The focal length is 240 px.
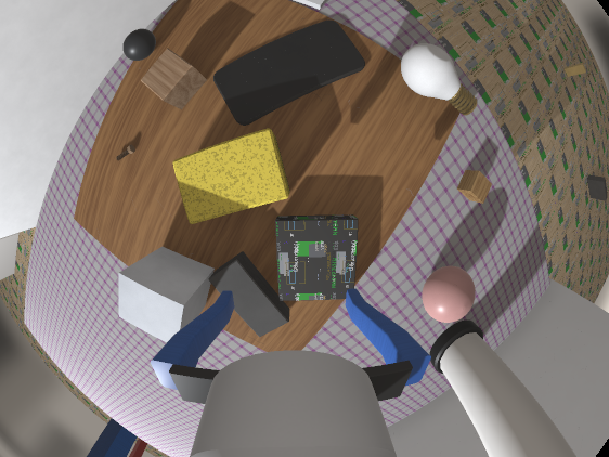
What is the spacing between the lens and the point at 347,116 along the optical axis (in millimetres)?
211

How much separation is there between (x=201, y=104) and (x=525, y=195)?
43.1cm

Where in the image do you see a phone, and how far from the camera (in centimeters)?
(287, 70), 19.2 centimeters

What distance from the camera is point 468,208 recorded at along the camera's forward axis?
0.238 meters

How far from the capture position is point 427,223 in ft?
0.788

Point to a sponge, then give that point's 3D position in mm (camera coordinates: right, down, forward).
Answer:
[232,177], at (-58, -42, 183)

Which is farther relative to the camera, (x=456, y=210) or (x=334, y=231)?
(x=456, y=210)

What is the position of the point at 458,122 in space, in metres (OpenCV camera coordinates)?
(0.179, -0.120, 0.215)

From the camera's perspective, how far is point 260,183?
18.5 cm

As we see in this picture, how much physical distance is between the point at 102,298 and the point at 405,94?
0.479m

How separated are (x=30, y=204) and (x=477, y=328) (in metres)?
1.180

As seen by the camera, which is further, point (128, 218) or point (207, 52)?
point (128, 218)

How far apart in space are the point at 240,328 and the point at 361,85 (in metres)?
0.302

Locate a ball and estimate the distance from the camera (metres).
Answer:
[449,294], 0.201 metres

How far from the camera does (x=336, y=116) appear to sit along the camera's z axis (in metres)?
0.211

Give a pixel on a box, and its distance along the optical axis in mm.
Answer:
(315, 256), 218 mm

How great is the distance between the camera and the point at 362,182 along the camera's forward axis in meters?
0.226

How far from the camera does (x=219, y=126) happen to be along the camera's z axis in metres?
0.210

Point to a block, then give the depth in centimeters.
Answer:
[251, 295], 22.1 centimeters

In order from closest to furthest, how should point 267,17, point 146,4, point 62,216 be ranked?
1. point 267,17
2. point 62,216
3. point 146,4

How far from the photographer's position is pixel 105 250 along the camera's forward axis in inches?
9.34

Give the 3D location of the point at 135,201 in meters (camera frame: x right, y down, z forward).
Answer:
(-0.192, -0.031, 0.223)
